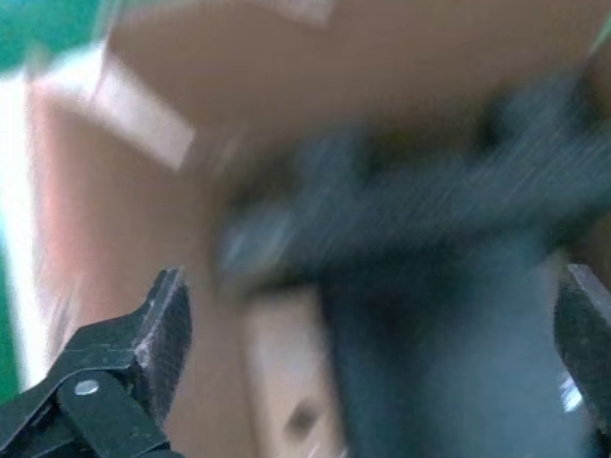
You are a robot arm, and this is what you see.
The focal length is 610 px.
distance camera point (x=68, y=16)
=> Approximately 52.7 cm.
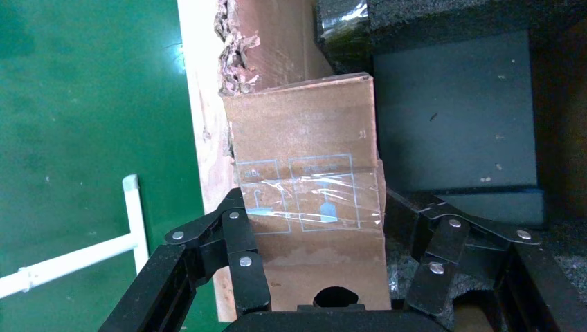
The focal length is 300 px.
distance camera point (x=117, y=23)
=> Approximately 46.3 cm.
